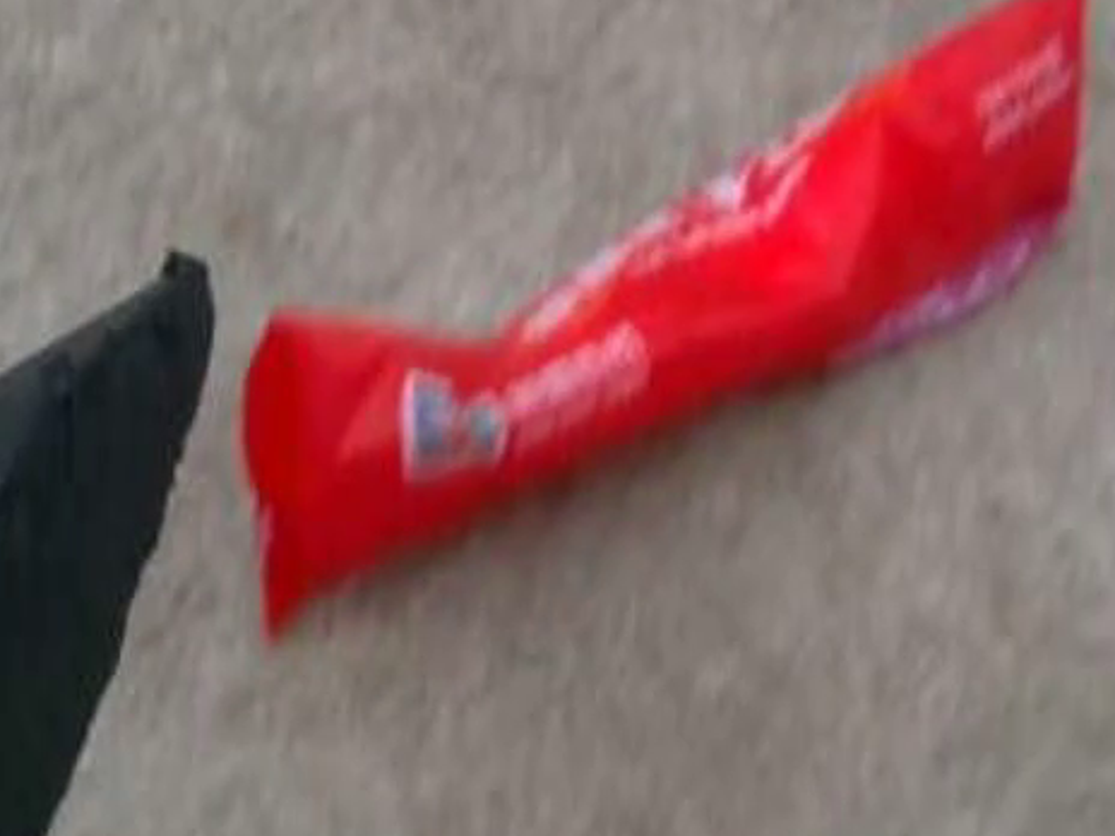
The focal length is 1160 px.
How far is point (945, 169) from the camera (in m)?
0.279
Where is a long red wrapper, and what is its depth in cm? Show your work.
Location: (904, 205)
Edges: (253, 484), (1079, 102)
Size in pixels = sqrt((1079 - 253)^2 + (484 - 102)^2) = 910 px
Real size ≈ 21.0 cm
Depth = focal length * real size / size in pixels = 1160 * 21.0 / 910 = 26.8 cm
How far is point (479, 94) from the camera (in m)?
0.321
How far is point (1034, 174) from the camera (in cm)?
29.2
